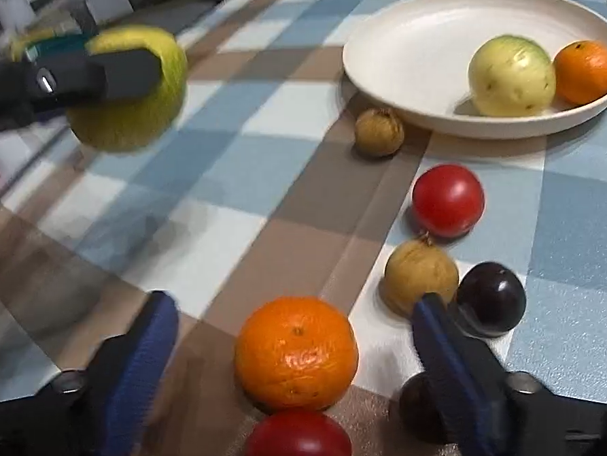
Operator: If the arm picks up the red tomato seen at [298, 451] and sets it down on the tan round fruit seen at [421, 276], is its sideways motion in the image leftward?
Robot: no
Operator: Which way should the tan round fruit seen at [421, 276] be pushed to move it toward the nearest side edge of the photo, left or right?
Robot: right
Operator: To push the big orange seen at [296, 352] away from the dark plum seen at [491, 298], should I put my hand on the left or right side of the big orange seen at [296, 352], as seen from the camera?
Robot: right
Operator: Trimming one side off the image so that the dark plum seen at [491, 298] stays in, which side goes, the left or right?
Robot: left
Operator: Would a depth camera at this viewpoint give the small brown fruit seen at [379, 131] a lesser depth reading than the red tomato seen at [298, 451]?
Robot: no
